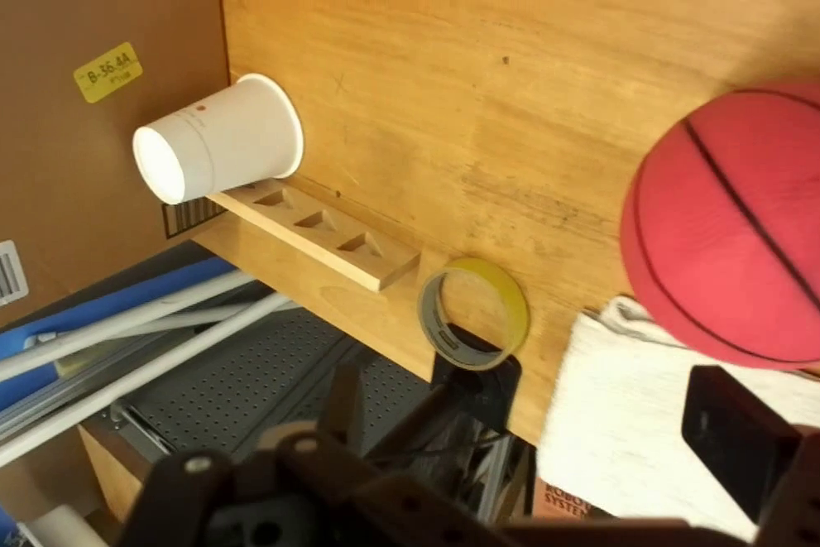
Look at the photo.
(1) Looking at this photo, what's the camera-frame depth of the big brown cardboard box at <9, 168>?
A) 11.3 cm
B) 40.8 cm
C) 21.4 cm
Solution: B
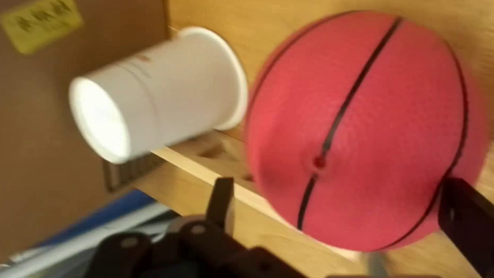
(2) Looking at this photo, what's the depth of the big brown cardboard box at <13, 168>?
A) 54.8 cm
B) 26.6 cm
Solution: B
